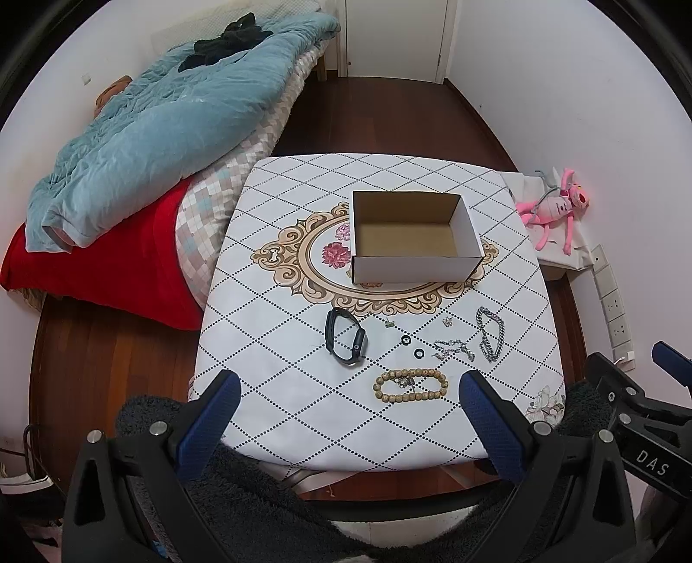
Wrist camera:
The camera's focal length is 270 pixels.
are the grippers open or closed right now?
both look open
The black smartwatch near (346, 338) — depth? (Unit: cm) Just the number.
35
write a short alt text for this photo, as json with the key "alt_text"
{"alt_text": "two robot grippers in front of a table with an open box and some jewelry, in a bedroom"}
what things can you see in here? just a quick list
table, open box, watch, beaded bracelet, chain, small rings, bed, pink plush toy, door, grippers
